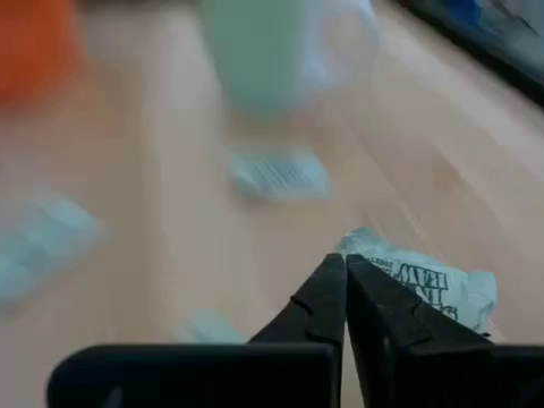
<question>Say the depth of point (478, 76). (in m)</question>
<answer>Depth: 0.325 m.</answer>
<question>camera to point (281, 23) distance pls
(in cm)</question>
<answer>Roughly 21.1 cm from the viewpoint.</answer>
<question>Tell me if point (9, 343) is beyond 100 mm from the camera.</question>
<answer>Yes</answer>
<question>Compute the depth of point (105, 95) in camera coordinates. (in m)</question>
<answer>Roughly 0.321 m from the viewpoint.</answer>
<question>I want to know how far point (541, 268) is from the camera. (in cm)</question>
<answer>17.9 cm or so.</answer>
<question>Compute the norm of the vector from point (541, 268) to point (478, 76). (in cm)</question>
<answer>Just about 21.8 cm.</answer>
